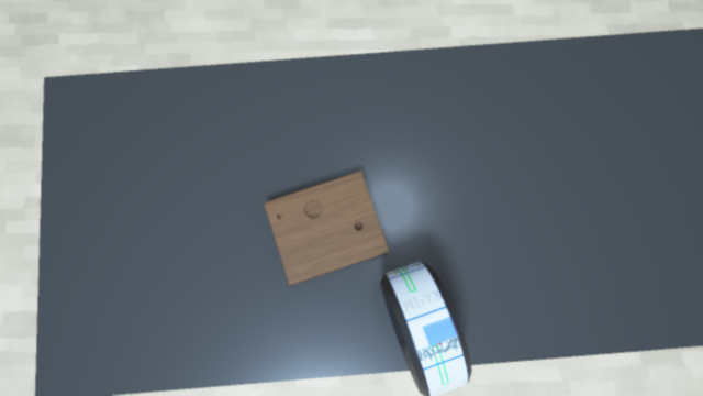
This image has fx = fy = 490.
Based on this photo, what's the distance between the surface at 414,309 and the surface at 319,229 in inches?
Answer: 4.2 inches
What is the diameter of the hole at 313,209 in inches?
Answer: 0.6 inches
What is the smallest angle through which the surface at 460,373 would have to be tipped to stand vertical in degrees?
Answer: 46°
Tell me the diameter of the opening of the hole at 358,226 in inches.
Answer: 0.3 inches
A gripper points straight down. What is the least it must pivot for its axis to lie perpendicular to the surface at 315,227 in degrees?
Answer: 0°
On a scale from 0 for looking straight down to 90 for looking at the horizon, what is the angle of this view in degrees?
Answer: 10°
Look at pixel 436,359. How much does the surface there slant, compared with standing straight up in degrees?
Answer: 69°
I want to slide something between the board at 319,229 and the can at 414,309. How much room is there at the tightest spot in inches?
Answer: 0.8 inches
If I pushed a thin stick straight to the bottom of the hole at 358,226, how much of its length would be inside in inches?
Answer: 0.3 inches
